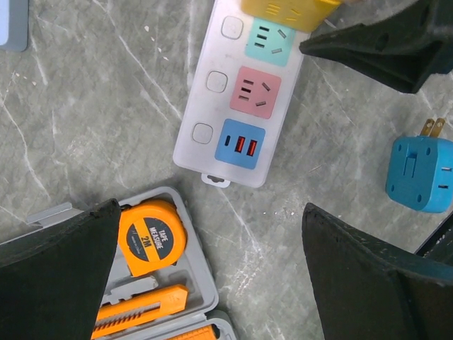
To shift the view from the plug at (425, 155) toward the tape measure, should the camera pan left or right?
left
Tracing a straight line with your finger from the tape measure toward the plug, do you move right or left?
right
